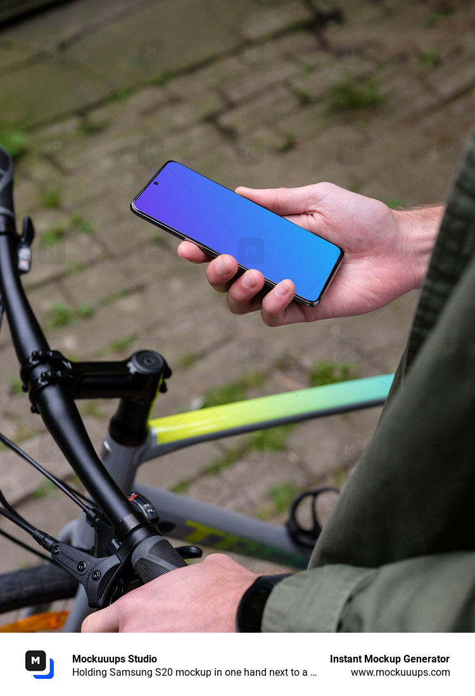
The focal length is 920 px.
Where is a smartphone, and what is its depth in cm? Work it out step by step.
Pixel: (239, 230)
Edges: (147, 185), (330, 276)
Apparent size = sqrt((330 - 147)^2 + (276 - 185)^2) = 204 px
Actual size ≈ 14.3 cm
Distance from the camera = focal length * actual size / apparent size = 920 * 14.3 / 204 = 64.5 cm
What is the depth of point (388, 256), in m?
0.69
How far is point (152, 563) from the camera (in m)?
0.47
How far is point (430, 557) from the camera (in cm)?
44.1
